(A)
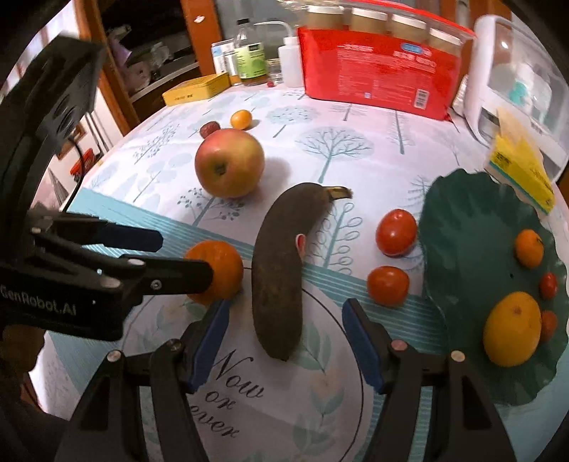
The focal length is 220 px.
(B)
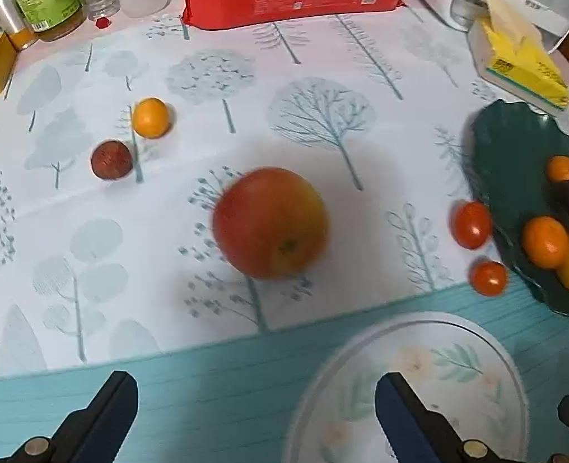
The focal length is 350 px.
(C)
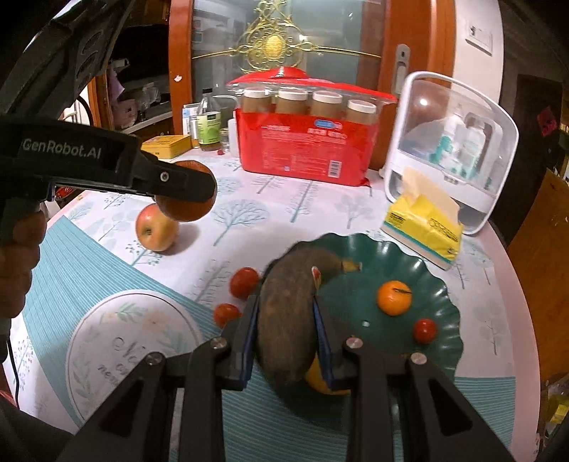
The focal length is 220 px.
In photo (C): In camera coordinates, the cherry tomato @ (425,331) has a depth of 183 mm.
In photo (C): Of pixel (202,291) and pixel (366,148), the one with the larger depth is pixel (366,148).
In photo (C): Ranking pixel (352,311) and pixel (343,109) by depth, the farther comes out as pixel (343,109).
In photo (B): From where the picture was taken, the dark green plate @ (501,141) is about 297 mm away.
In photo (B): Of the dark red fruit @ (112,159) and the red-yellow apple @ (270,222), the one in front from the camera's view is the red-yellow apple.
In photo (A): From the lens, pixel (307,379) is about 119 mm away.
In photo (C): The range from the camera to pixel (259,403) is 156 mm.
